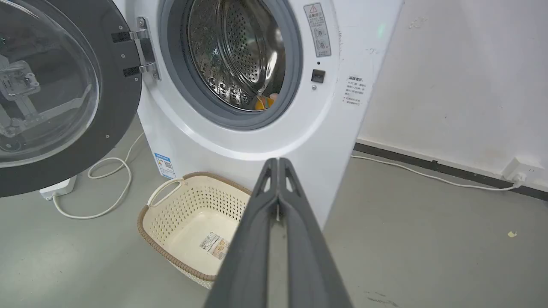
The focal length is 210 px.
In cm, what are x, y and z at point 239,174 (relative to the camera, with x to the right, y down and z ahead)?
(-9.6, 6.3, 59.6)

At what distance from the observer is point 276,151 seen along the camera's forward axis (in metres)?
0.510

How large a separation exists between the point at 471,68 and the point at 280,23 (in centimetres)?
74.0

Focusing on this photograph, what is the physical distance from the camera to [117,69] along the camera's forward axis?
17.84 inches

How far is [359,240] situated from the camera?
2.137ft

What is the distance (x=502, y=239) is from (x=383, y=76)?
69.5cm

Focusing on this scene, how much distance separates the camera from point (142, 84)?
550 mm

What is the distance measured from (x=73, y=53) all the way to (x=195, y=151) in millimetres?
343

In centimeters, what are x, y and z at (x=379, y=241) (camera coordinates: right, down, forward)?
(33.6, 28.1, 65.2)

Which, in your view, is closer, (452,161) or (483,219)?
(483,219)

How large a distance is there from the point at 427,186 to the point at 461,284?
39.2 cm

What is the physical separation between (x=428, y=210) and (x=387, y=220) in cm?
18.5

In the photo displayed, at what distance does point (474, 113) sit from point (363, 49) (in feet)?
2.450

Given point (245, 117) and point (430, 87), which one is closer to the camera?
point (245, 117)

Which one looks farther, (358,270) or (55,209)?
(55,209)

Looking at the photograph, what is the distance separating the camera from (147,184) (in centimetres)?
79.0

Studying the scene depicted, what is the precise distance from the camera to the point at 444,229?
2.265ft

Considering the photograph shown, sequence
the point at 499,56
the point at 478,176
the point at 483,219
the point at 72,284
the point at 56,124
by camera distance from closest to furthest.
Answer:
the point at 56,124, the point at 72,284, the point at 499,56, the point at 483,219, the point at 478,176

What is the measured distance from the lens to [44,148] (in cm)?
35.4

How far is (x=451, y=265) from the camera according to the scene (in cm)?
59.3

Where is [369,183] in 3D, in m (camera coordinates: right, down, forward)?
(0.395, 0.128, 0.852)

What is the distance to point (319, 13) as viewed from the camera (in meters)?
0.326

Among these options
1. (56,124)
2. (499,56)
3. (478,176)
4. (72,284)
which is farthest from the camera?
(478,176)
